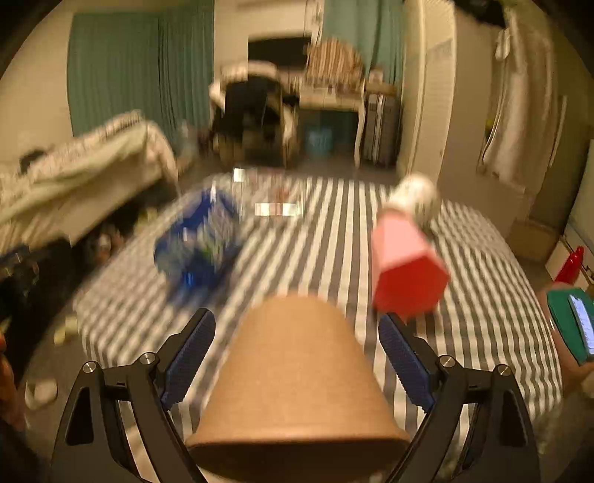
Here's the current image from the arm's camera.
Find which of the spot at pixel (143,140) and the spot at pixel (366,336) lies farther from the camera. spot at pixel (143,140)
Please tell me the depth of the spot at pixel (254,139) as seen from the camera. In meters, please. Just the number. 2.104
Would you say the spot at pixel (193,166) lies more than 1 m from where the camera is? Reply YES or NO. YES
